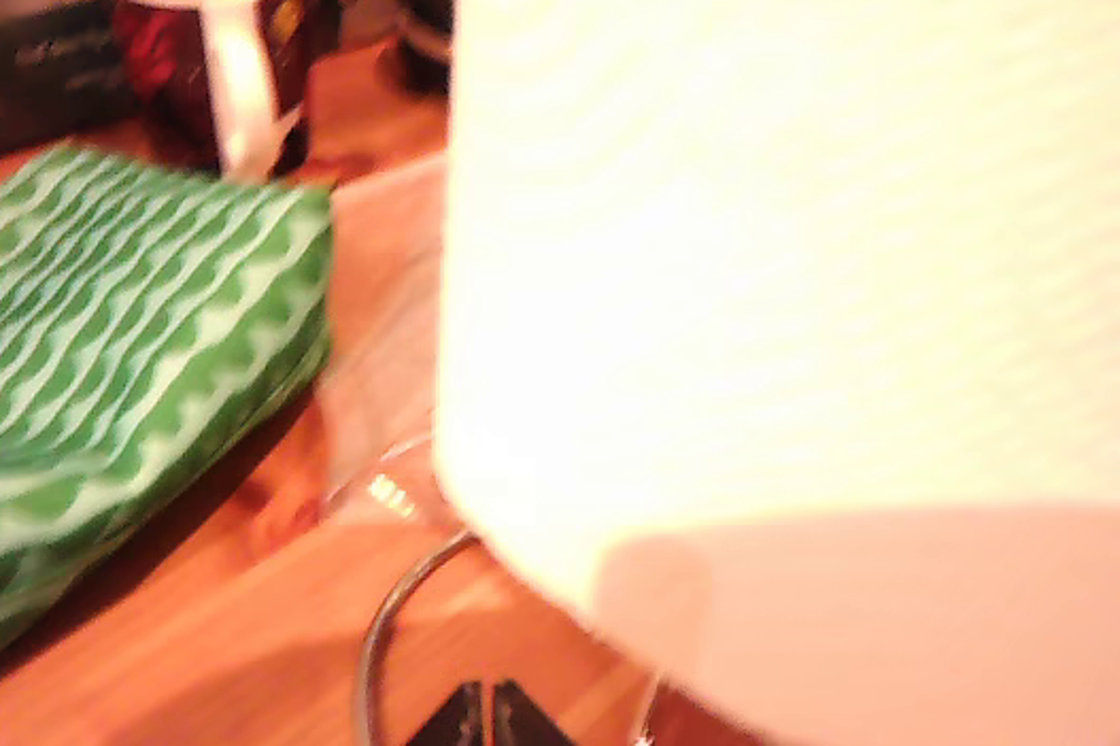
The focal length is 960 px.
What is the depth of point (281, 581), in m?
0.281
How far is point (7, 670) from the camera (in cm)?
25.9
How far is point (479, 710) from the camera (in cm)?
12.0
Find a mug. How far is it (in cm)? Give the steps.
Position in the image: (215, 49)
Edge pixels: (130, 80), (304, 80)
Span in pixels = 304 - 130 = 174 px
Physical span: about 6.8 cm
Distance = focal length * physical span / span in pixels = 960 * 6.8 / 174 = 37.5 cm
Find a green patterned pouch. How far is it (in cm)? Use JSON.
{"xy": [73, 343], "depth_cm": 29.3}
